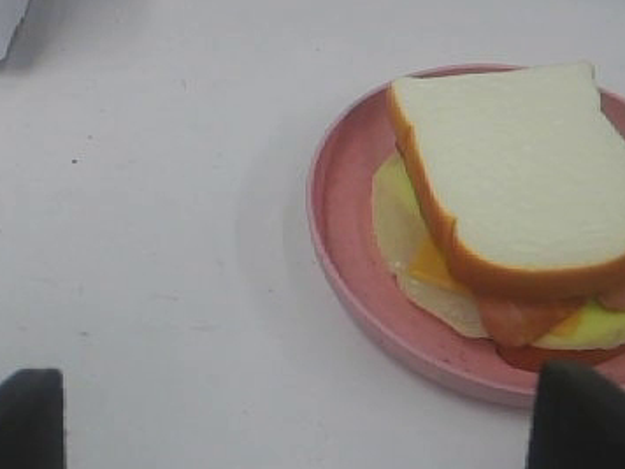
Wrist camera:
<question>Could you estimate how far the spot at pixel (466, 369) is from the camera? Roughly is fine.</question>
<answer>around 398mm</answer>
<question>Please compute the straight-line distance between the spot at pixel (106, 211) and the sandwich at (525, 181). Roughly is fine.</question>
<answer>around 212mm</answer>
<question>Work out how far the spot at pixel (246, 420) is from the spot at pixel (71, 382). Roughly is fine.</question>
<answer>around 81mm</answer>
<question>Distance of the sandwich at (525, 181) from the lens? Roughly is fine.</question>
<answer>around 408mm</answer>
<question>Estimate the distance between the camera and the spot at pixel (246, 420). Roughly is fine.</question>
<answer>around 386mm</answer>
<question>distance from camera to the spot at pixel (172, 327)? Roughly is fine.</question>
<answer>around 414mm</answer>
<question>What distance separates the spot at pixel (106, 211) from the camera? Roughly is fine.</question>
<answer>around 456mm</answer>
<question>Could you estimate how far the spot at pixel (292, 287) is from the camera? Roughly is fine.</question>
<answer>around 431mm</answer>
